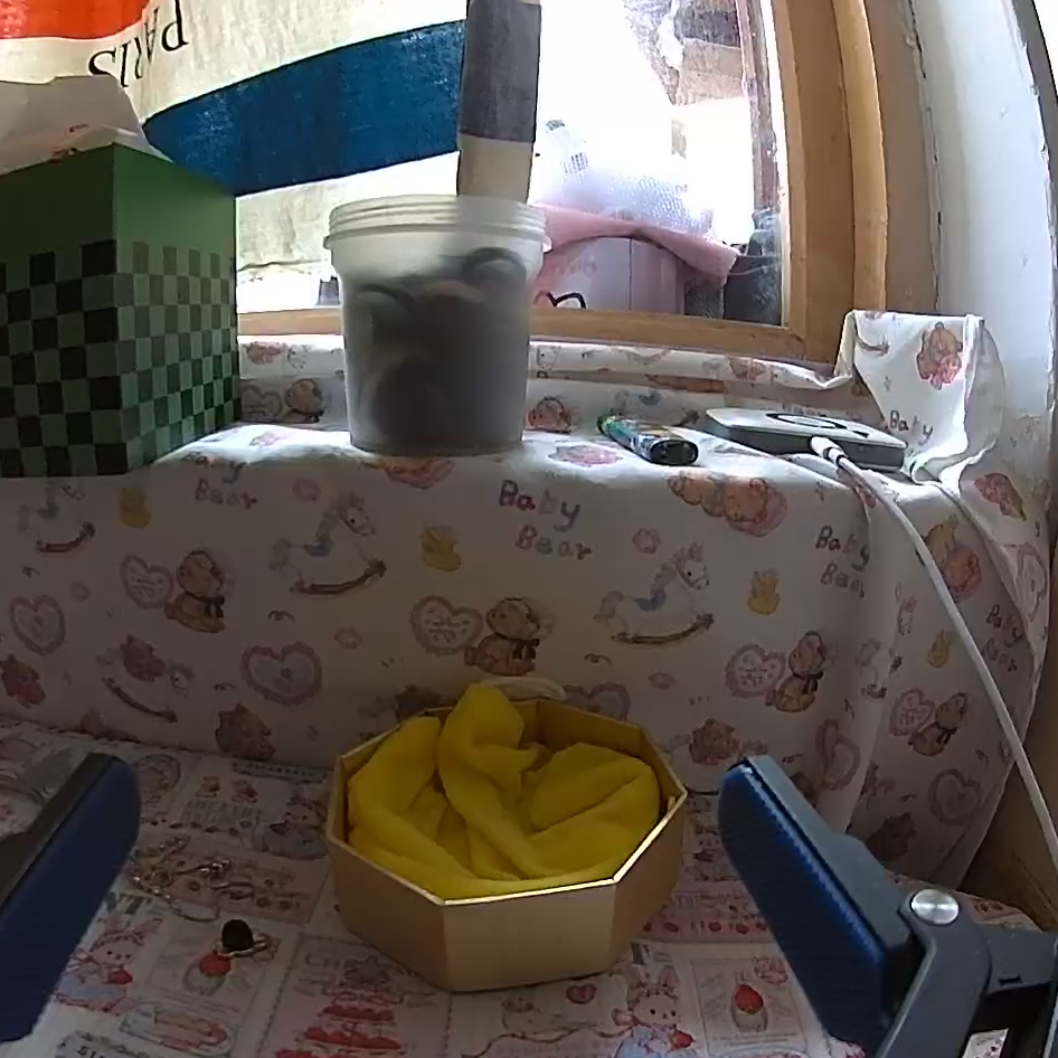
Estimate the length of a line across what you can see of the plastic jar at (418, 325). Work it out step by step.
Real size ≈ 7.6 cm
Endpoints: (342, 325), (528, 325)
Size in pixels = 528 − 342 = 186 px
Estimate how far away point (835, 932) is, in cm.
6.3
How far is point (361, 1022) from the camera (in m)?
0.168
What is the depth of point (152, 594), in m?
0.282
